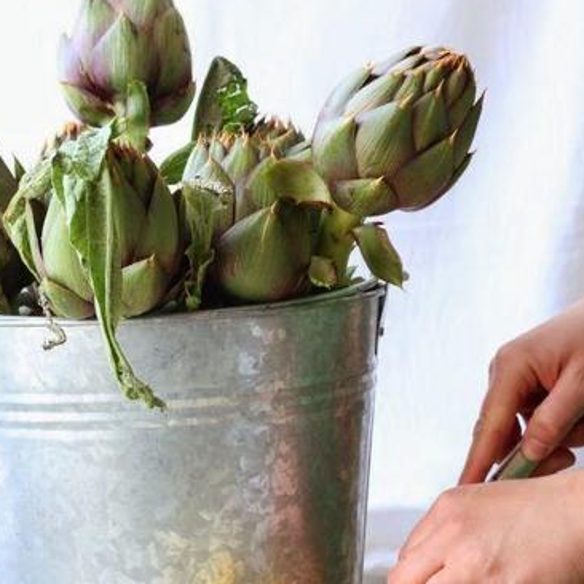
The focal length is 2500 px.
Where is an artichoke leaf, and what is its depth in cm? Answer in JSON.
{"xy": [98, 241], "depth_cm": 138.6}
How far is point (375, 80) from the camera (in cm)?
145.3
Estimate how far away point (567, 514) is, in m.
1.408
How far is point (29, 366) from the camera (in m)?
1.488
